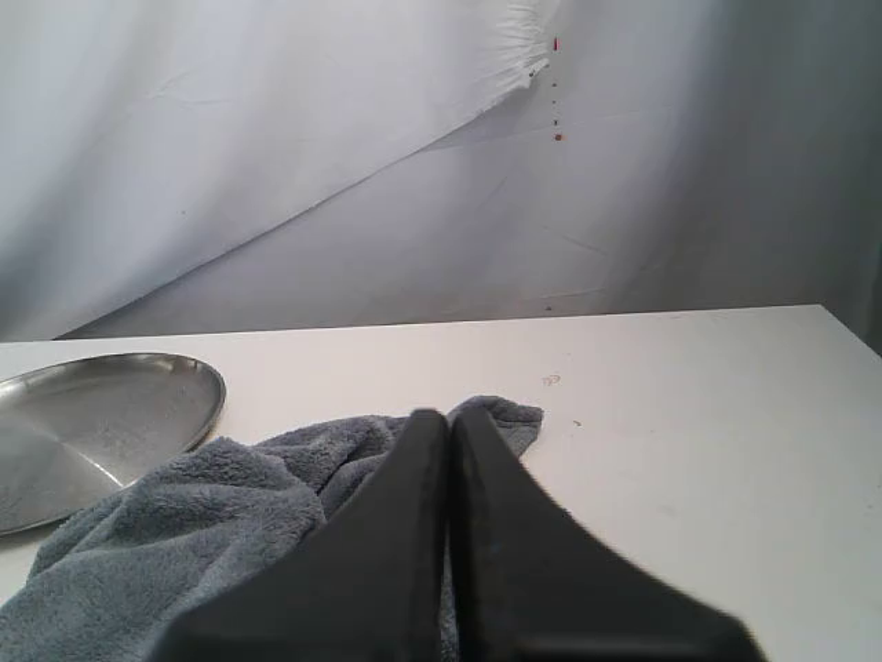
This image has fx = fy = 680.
the towel at pixel [195, 530] offset from the jaw tips along pointing direction: 156 millimeters.
lateral and vertical end effector move to the towel at pixel [195, 530]: Left by 111 millimeters; down by 131 millimeters.
